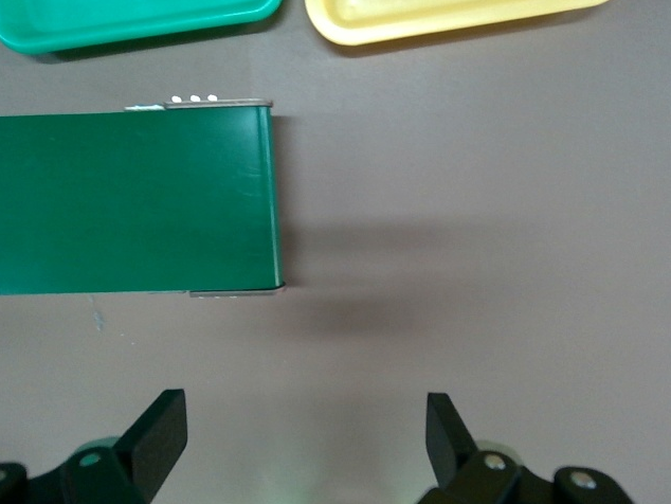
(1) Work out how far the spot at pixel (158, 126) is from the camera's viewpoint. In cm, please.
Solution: 32.0 cm.
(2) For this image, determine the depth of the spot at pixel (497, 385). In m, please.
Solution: 0.454 m.
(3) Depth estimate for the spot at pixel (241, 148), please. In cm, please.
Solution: 32.4 cm.
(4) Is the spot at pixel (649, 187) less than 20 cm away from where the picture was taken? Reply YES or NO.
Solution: NO.
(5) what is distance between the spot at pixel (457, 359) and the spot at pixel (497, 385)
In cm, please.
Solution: 5.8 cm.
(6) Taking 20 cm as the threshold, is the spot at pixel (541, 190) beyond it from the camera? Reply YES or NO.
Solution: YES.
